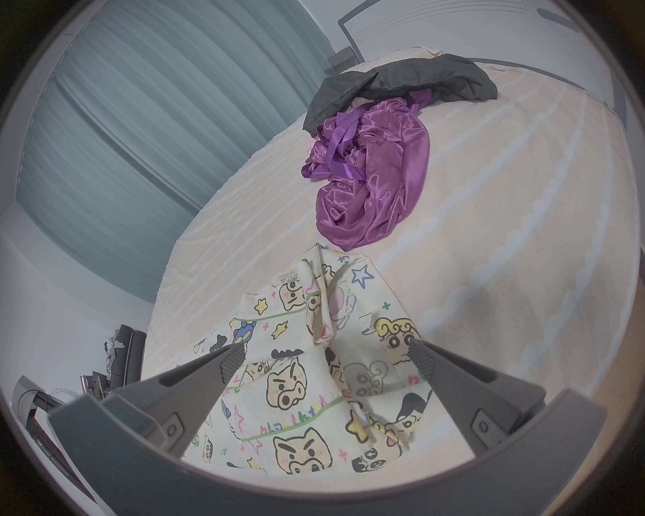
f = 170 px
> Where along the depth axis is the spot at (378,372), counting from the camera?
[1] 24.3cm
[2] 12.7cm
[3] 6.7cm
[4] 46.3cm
2
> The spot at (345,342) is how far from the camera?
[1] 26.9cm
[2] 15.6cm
2
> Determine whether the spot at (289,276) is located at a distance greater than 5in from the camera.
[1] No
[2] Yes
2
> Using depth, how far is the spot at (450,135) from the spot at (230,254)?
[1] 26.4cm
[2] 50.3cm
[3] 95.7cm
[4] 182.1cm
2
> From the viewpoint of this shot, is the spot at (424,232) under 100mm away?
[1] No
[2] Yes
1
